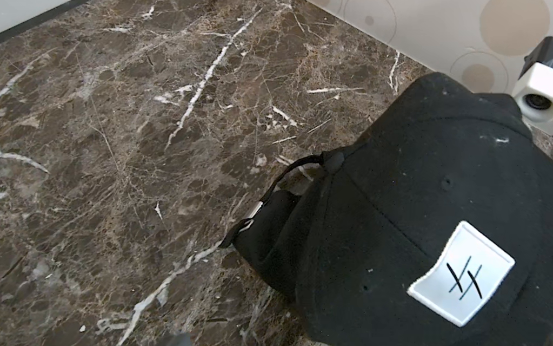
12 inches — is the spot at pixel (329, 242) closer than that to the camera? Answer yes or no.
Yes

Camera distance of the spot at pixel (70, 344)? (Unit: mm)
327 millimeters

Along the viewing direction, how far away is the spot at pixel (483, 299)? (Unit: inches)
7.5 inches

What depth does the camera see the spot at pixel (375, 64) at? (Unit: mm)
537 millimeters

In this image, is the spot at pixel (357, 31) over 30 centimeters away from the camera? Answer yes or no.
Yes

